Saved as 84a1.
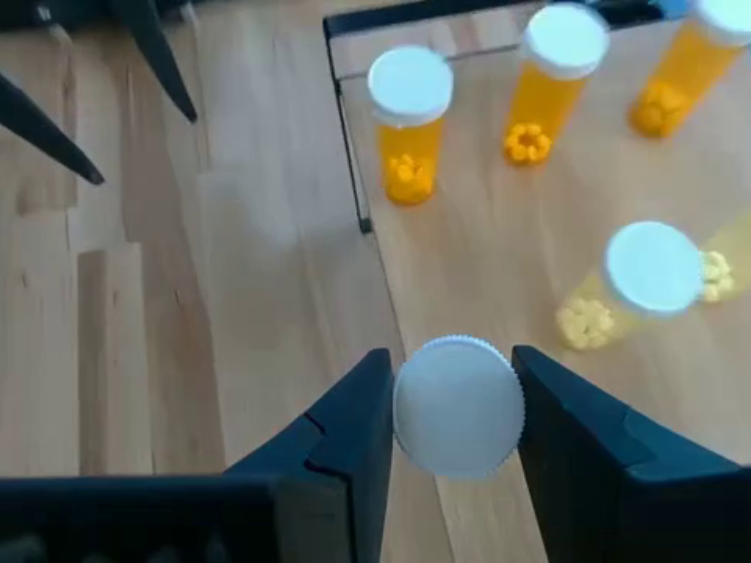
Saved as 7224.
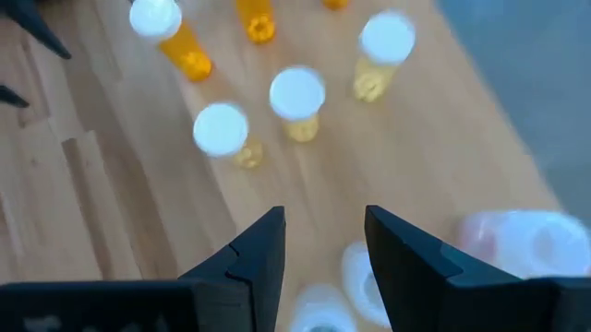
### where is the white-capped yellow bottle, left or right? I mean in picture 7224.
right

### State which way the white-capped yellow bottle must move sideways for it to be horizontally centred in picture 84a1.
left

